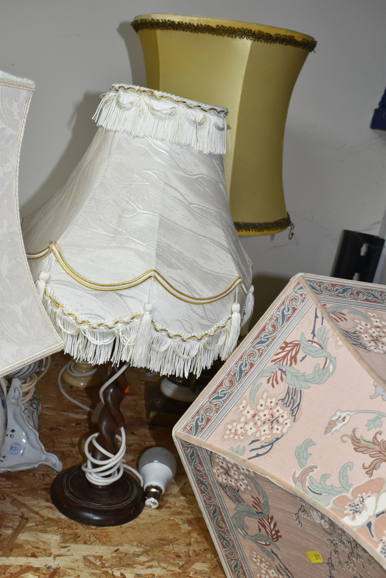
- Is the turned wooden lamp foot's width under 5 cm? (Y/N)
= N
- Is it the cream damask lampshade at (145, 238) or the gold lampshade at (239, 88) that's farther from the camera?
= gold lampshade
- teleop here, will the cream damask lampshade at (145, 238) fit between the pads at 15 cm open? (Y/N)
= N
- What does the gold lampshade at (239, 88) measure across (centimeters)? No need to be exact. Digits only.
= 29
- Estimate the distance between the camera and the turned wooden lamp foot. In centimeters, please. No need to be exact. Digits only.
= 111
